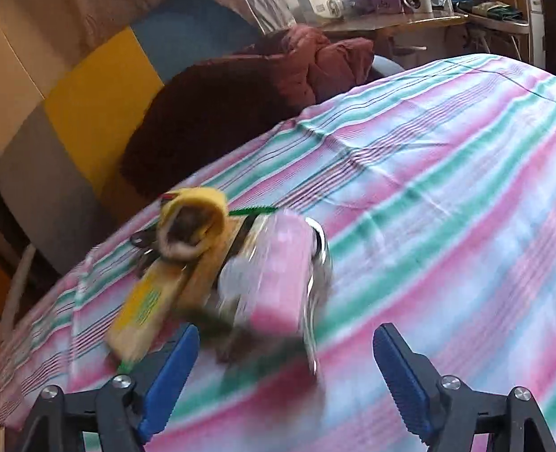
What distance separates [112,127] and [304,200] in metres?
0.75

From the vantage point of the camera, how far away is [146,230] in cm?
27.5

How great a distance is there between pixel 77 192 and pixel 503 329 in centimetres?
101.3

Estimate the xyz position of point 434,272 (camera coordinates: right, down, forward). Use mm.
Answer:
(96, 27, 149)

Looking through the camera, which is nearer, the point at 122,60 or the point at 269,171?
the point at 269,171

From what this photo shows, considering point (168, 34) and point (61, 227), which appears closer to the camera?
point (168, 34)

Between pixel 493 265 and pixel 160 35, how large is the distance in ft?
3.00

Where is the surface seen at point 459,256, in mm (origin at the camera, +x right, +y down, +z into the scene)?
(115, 17, 147)

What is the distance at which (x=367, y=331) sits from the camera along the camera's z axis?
142mm

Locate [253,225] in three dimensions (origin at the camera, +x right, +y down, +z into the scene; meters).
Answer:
(-0.019, -0.001, 0.214)

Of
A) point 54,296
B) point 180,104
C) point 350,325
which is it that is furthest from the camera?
point 180,104

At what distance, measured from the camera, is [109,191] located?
2.496 feet

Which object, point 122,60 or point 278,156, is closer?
point 278,156

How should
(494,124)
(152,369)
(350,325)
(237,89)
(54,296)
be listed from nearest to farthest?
(152,369), (350,325), (494,124), (54,296), (237,89)

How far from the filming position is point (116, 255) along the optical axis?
30.0 centimetres

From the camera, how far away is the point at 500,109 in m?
0.23

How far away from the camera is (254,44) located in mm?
527

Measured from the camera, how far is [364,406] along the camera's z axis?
113mm

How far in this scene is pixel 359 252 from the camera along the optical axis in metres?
0.18

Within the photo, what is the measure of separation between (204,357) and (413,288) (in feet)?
0.47

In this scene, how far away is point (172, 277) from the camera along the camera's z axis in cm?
20.8

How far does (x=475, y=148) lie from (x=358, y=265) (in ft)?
0.55

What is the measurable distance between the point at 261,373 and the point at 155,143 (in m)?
0.60
